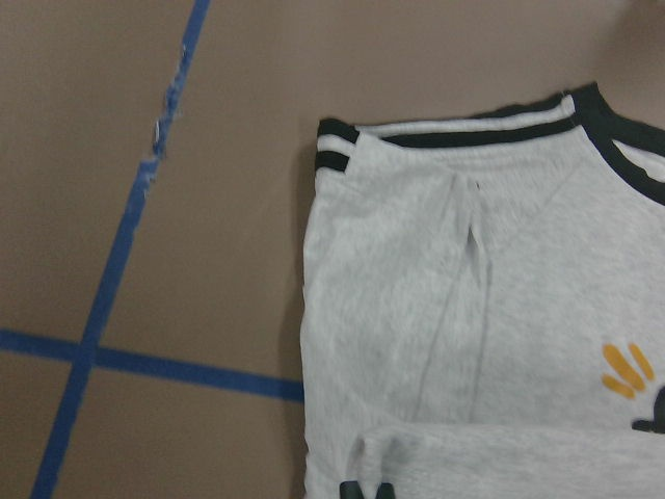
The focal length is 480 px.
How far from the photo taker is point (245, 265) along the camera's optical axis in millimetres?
279

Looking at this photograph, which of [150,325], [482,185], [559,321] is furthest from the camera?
[482,185]

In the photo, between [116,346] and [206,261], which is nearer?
[116,346]

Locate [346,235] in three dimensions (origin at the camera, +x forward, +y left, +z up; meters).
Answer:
(0.282, -0.008, 0.010)

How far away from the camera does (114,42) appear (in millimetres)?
321

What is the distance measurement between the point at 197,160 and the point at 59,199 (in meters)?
0.081

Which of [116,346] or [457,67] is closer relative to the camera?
[116,346]

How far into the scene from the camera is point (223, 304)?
269 millimetres

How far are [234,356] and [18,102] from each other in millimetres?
206

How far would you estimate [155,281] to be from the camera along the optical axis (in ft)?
0.879

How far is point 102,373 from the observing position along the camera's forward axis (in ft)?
0.809

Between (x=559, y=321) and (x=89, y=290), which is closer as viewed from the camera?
(x=89, y=290)

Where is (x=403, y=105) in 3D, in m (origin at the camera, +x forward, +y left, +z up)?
(0.341, -0.050, 0.104)

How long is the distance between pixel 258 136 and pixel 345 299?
123 millimetres

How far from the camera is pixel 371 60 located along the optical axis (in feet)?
1.153

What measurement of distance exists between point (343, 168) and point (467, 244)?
0.090 m

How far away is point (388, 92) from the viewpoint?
13.52 inches

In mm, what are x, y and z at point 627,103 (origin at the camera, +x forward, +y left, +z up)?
(378, -231, 117)

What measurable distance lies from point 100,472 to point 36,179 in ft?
0.545

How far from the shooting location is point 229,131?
1.017 ft

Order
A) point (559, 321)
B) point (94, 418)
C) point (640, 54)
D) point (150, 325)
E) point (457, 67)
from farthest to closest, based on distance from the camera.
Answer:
point (640, 54) > point (457, 67) > point (559, 321) > point (150, 325) > point (94, 418)

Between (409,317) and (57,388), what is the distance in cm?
18.7

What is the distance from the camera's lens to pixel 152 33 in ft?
1.077
